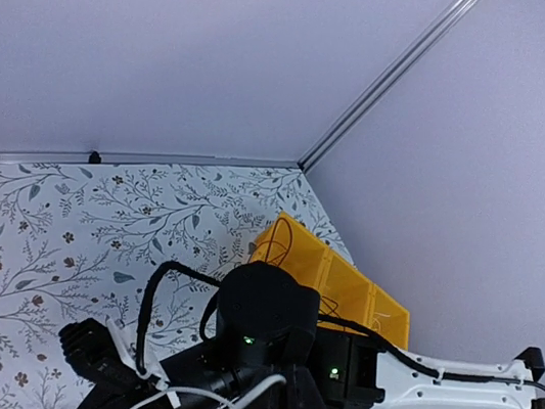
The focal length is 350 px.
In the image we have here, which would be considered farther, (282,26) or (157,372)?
(282,26)

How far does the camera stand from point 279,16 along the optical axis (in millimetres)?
505

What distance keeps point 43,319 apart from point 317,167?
76.3 centimetres

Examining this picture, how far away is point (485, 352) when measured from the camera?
63.3cm

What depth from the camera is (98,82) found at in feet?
1.498

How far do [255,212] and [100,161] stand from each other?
0.321 meters

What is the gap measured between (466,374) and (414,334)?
54.8cm

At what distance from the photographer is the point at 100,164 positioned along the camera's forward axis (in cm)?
56.4

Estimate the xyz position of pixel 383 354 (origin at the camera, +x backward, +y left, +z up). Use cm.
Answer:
(-27.5, -9.7, -13.1)

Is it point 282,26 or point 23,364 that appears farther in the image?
point 282,26

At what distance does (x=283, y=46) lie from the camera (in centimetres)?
56.9

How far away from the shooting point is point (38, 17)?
1.055 feet

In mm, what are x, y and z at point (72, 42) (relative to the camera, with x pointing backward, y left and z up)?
(-378, 269, 215)

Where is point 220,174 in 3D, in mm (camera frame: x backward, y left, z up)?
(-720, 109, 63)

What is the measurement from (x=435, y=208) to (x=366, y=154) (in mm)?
219

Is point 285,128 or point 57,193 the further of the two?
point 285,128

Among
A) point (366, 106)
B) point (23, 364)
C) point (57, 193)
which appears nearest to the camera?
point (23, 364)

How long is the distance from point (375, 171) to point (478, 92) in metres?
0.313

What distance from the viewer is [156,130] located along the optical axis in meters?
0.609

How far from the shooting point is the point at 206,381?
24.0cm

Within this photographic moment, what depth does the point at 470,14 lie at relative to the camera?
2.022ft

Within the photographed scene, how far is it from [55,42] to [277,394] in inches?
18.94

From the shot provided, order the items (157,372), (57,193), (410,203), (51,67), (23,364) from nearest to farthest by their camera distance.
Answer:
(157,372) → (23,364) → (51,67) → (57,193) → (410,203)
